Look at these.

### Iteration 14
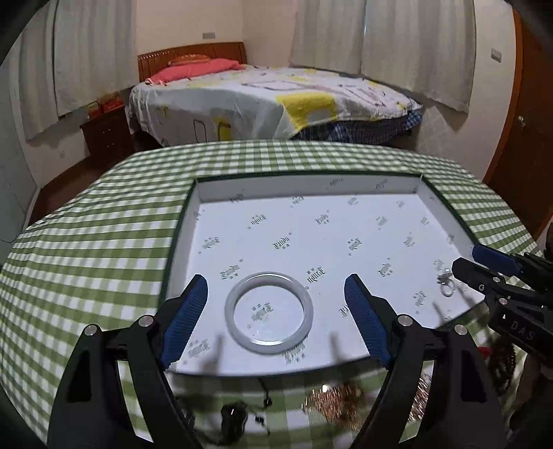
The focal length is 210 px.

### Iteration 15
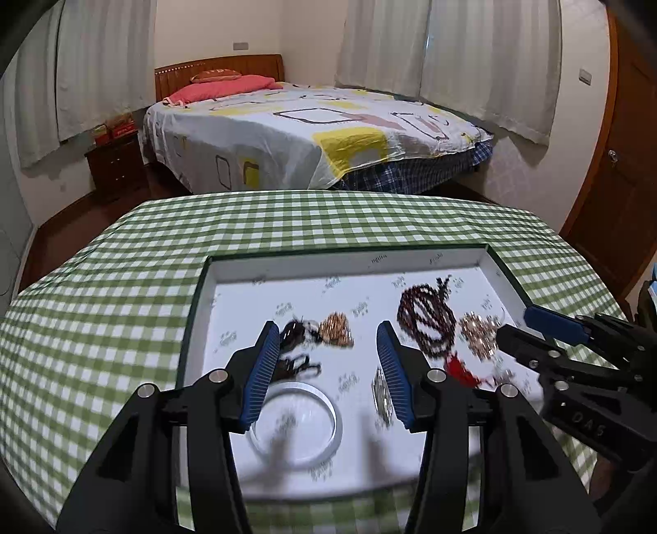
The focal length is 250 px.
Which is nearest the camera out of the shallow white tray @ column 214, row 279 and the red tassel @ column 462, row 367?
the red tassel

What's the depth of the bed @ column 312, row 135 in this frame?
roughly 45.1cm

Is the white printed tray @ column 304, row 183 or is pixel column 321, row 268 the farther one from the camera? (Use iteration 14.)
the white printed tray @ column 304, row 183

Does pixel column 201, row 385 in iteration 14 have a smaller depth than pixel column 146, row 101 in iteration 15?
yes

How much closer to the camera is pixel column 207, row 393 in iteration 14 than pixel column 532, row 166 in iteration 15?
101.1cm

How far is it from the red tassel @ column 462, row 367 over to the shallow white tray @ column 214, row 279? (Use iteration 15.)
roughly 25.1cm

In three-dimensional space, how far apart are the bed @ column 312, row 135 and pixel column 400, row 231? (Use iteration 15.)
roughly 26.0cm

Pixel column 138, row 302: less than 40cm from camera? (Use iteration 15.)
yes

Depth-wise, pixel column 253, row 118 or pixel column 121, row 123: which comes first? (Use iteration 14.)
pixel column 253, row 118

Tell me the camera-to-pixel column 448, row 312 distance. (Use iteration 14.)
roughly 14.6cm

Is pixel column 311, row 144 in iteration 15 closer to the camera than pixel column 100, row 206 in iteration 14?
no

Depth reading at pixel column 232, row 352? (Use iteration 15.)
roughly 19.6cm

